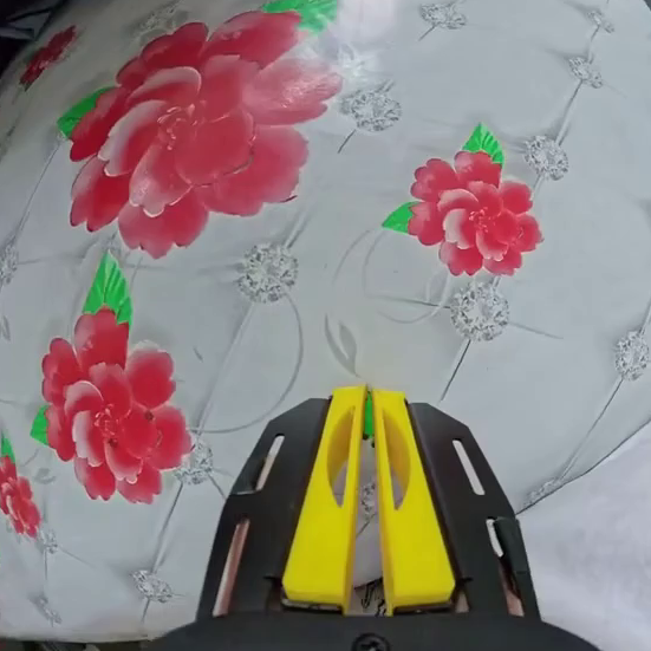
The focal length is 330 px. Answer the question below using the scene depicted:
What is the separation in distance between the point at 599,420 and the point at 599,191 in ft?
0.582

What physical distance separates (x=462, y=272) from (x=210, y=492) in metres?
0.222

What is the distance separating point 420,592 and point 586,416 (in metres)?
0.219

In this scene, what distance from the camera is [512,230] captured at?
19.7 cm

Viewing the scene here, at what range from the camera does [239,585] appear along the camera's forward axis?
54 mm

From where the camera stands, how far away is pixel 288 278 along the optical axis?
0.208 metres

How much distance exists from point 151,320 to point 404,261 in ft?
0.556

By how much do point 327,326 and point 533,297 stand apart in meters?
0.137

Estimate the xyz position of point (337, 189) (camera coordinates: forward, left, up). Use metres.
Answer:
(0.207, -0.005, 0.086)

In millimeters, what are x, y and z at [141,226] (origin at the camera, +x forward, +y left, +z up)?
(217, 130, 73)

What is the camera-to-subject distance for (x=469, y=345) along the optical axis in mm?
196

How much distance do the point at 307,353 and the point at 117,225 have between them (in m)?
0.170

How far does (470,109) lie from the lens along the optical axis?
0.662 feet

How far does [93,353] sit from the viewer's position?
0.719 ft

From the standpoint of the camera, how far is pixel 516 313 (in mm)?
194

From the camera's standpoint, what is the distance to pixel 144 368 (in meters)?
0.215

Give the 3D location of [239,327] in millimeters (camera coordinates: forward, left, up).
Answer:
(209, 54, 0)

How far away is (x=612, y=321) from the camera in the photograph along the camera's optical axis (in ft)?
0.617
